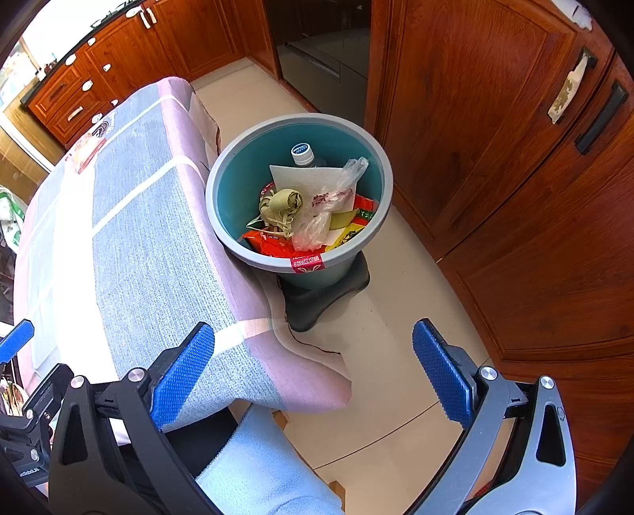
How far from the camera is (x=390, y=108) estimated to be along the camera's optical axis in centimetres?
42.5

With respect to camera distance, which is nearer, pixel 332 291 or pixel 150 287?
pixel 150 287

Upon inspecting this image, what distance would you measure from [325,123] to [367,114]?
10.17 inches

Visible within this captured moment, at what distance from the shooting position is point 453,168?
36.6 centimetres

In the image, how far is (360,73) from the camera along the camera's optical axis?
0.424 meters

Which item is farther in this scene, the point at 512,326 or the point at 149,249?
the point at 512,326

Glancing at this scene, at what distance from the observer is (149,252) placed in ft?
0.666

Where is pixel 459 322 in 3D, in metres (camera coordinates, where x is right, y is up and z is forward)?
(0.424, -0.195, 0.600)

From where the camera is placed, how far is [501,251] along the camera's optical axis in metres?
0.341

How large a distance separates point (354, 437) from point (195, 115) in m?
0.927

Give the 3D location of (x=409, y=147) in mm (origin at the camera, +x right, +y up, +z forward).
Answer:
(204, 229, 454)

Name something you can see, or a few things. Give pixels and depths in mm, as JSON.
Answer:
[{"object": "teal bin", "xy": [222, 174], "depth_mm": 304}]

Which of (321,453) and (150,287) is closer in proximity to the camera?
(150,287)

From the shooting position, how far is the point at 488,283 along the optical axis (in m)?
0.414

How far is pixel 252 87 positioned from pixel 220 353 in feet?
4.226

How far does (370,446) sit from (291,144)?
75.8 centimetres

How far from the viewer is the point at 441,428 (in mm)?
507

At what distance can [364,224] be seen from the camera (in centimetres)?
35.3
